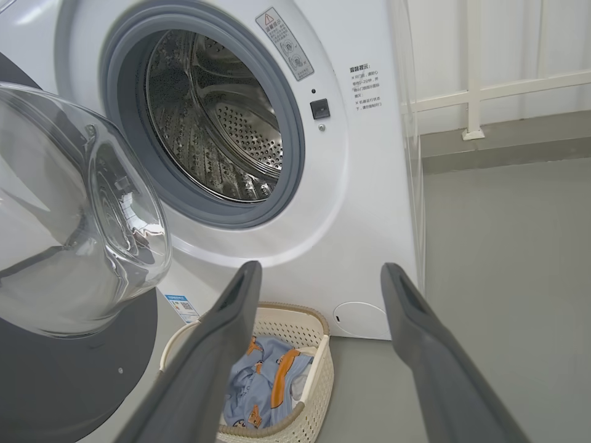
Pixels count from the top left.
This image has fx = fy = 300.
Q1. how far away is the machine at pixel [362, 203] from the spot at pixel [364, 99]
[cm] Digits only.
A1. 13.1

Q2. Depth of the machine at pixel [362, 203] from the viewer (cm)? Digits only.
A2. 39.1

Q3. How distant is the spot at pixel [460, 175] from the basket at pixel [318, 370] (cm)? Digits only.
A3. 86.2

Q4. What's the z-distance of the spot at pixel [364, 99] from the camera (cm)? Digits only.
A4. 31.6

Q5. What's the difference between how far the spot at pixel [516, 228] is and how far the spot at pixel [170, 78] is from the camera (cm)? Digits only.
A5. 9.4

